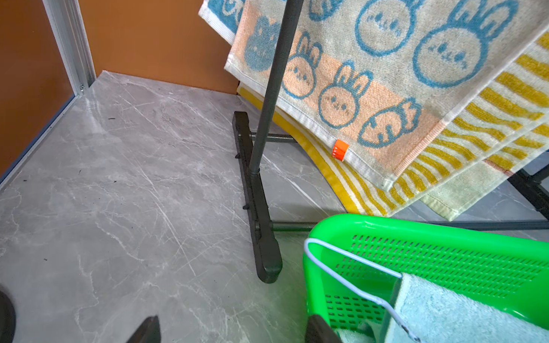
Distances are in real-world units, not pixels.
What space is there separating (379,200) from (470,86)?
0.204m

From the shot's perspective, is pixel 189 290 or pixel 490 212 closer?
pixel 189 290

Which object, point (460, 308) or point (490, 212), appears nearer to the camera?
point (460, 308)

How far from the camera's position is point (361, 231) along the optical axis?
28.6 centimetres

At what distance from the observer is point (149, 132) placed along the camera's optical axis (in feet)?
1.400

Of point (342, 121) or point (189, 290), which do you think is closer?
point (189, 290)

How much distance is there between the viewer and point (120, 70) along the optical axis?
1.713 feet

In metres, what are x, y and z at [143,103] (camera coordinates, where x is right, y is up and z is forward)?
(-0.263, 0.127, 0.475)

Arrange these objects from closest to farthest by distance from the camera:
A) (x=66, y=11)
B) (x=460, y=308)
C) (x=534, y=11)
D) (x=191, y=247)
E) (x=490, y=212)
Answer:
(x=534, y=11), (x=460, y=308), (x=191, y=247), (x=66, y=11), (x=490, y=212)

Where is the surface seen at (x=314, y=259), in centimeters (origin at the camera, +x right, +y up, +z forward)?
(3.5, -7.6, 23.4)

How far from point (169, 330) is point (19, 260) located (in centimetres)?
18.8

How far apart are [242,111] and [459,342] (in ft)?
1.518

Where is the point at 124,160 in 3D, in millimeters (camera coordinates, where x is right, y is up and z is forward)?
(-240, 16, 370)

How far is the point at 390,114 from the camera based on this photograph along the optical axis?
283mm

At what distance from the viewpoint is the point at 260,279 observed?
1.009 feet

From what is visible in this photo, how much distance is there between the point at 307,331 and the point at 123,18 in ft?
1.906

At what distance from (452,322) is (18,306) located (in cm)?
40.4

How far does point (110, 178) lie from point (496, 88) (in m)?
0.461

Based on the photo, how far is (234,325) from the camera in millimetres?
264

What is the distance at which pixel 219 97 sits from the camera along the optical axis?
21.96 inches

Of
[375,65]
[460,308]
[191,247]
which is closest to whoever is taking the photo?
[460,308]

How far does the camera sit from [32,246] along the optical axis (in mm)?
251

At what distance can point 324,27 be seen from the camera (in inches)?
10.80
